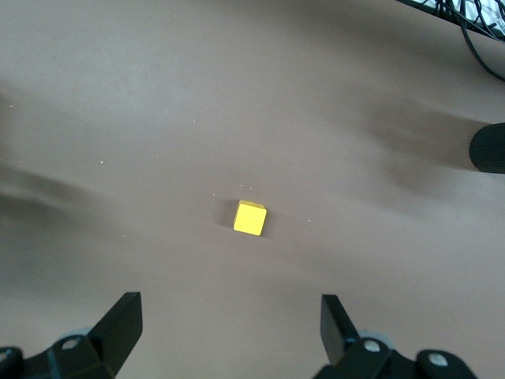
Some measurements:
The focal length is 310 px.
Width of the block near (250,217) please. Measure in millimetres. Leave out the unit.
54

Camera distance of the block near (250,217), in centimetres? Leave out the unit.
54.8

